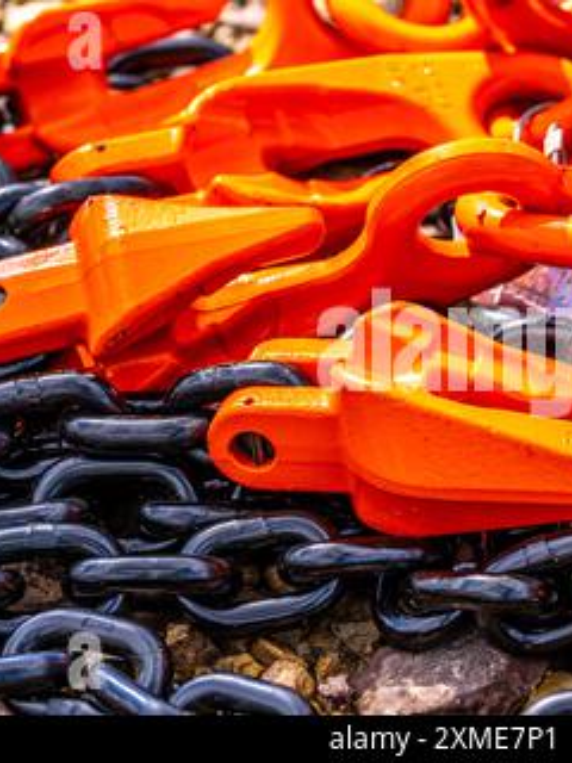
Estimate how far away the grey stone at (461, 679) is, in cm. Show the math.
Edge pixels: (356, 675), (545, 674)
Physical span ≈ 5.3 cm
Span in the image = √((545 - 356)² + (675 - 674)²) = 189 px
Focal length ≈ 2100 px
Depth = focal length · physical span / span in the image = 2100 · 5.3 / 189 = 58.9 cm
